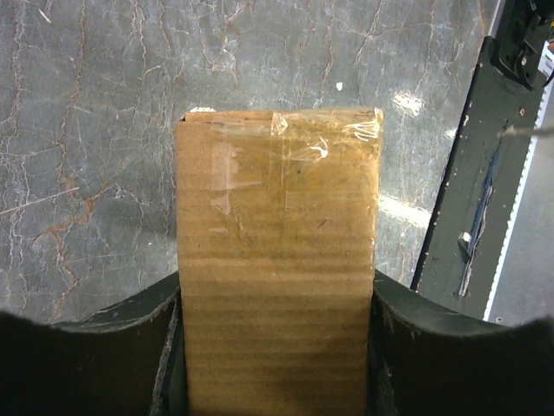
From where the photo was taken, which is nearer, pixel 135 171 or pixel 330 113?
pixel 330 113

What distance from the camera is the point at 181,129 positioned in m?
0.082

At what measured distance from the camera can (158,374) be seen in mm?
74

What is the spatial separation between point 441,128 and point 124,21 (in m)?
0.298

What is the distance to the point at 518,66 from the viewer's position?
0.375m

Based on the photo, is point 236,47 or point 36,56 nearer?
point 36,56

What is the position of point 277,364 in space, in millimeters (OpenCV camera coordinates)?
(0, 40, 87)

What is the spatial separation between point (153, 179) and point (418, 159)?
0.249 m

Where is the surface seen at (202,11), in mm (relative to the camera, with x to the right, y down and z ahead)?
(-53, -139, 241)

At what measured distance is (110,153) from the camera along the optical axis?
0.732 feet

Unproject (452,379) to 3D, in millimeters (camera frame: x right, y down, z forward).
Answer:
(28, 27, 53)

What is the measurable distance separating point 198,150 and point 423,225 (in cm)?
31.3

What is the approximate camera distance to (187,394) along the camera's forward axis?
0.094 metres

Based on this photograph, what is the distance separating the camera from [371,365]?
90 millimetres

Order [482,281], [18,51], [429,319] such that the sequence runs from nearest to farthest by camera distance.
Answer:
1. [429,319]
2. [18,51]
3. [482,281]

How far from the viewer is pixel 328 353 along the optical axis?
0.087 meters

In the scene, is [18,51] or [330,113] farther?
[18,51]

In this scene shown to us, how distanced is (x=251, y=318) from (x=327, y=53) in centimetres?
25.9

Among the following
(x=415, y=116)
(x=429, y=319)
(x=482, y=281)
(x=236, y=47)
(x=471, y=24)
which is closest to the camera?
(x=429, y=319)

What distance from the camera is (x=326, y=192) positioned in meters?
0.082

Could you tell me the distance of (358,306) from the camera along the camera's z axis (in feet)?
0.282

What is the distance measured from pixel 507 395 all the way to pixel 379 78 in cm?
30.9

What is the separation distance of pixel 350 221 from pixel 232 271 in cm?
3.2
